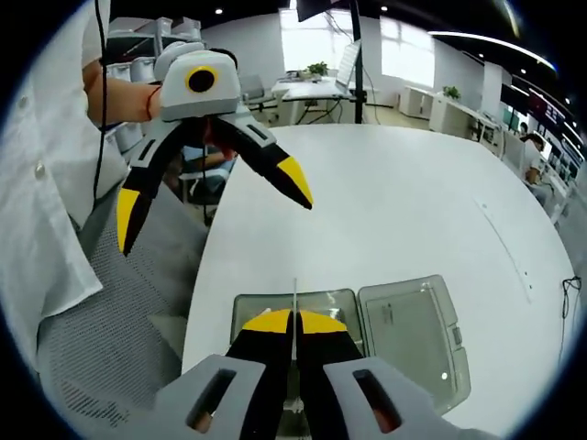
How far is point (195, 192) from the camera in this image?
102.8 cm

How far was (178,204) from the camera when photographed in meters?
0.26

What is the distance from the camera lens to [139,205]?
114 millimetres

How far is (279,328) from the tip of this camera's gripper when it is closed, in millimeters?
47

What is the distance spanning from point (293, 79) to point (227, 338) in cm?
316.4

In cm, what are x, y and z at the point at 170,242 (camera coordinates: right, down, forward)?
(-17.7, 2.5, 23.7)

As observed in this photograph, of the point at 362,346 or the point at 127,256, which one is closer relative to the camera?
the point at 362,346

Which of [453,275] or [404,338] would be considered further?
[453,275]

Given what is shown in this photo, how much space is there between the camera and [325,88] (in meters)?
0.72

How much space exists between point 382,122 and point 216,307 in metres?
3.71

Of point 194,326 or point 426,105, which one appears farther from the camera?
point 426,105

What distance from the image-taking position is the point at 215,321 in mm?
197

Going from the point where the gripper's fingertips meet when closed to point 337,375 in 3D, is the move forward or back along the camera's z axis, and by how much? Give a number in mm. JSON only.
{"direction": "back", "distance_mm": 77}

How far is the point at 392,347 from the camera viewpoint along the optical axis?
0.459ft

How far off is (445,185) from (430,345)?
37.4cm

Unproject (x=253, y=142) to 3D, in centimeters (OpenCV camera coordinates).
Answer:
(-3.7, -7.6, 16.5)

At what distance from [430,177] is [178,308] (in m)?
0.56

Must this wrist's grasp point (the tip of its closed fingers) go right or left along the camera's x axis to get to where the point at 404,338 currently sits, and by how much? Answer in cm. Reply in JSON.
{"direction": "right", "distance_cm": 10.5}

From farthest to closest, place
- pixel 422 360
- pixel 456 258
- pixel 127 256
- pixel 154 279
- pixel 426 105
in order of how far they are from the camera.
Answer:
pixel 426 105 > pixel 456 258 > pixel 154 279 > pixel 127 256 > pixel 422 360

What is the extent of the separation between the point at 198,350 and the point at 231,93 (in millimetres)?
272

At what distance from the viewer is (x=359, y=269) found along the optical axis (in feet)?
0.77

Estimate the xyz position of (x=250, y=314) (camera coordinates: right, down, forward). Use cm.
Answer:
(-4.3, 9.0, 17.6)

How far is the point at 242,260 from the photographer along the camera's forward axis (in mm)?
258

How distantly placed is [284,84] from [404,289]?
2683 mm

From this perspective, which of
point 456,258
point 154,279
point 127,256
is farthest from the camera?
point 456,258

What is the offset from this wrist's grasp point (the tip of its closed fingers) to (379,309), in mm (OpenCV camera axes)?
(81, 23, 43)

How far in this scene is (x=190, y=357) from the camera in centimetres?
16.2
